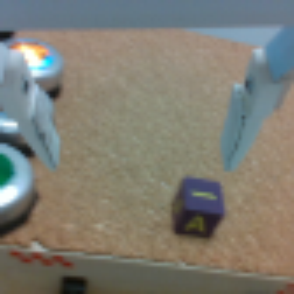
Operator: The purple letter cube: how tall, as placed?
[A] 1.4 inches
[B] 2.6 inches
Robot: A
